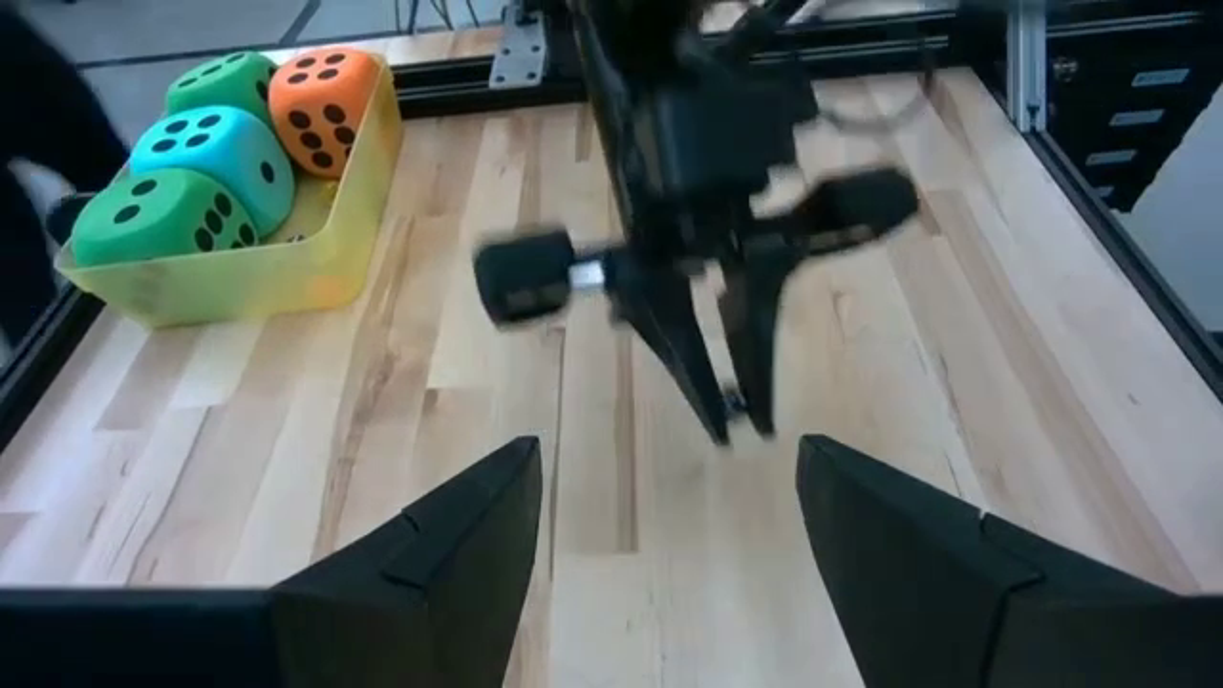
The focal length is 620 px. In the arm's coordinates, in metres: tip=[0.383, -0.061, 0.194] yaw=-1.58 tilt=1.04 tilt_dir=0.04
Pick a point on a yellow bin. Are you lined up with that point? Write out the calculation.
Yellow bin: at (287, 276)
Going straight down, the gripper lands: below the picture
Error right in the picture ≈ -0.246 m
Error up in the picture ≈ 0.246 m
Picture right, in the arm's axes = (cos(yaw), sin(yaw)) = (cos(-1.58), sin(-1.58)) = (-0.009, -1.000)
Picture up, in the arm's axes = (-sin(yaw), cos(yaw)) = (1.000, -0.009)
Move = error right × picture right + error up × picture up = -0.246 × (-0.009, -1.000) + 0.246 × (1.000, -0.009) = (0.248, 0.244) m
Target = tip + move = (0.383, -0.061) + (0.248, 0.244) = (0.631, 0.183) m
Length of the move = √(0.248² + 0.244²) = 0.348 m
Lined up (within 0.02 m)? 0.348 ≥ 0.02, so no
